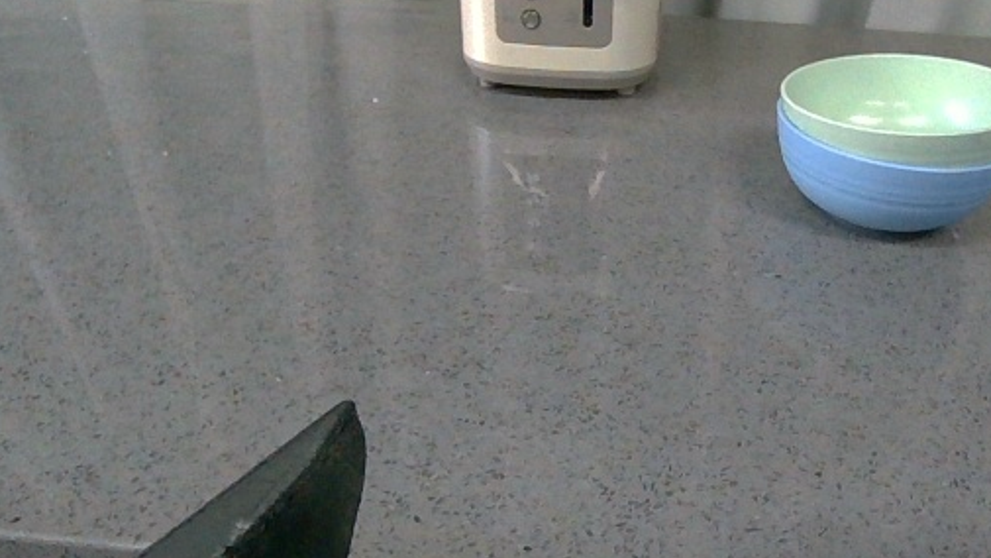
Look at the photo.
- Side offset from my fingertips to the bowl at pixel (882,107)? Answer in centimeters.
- 15.7 centimeters right, more or less.
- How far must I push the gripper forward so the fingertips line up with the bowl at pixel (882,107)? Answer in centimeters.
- Around 38.3 centimeters forward.
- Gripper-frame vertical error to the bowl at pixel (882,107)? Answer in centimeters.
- It's 8.4 centimeters down in the gripper's frame.
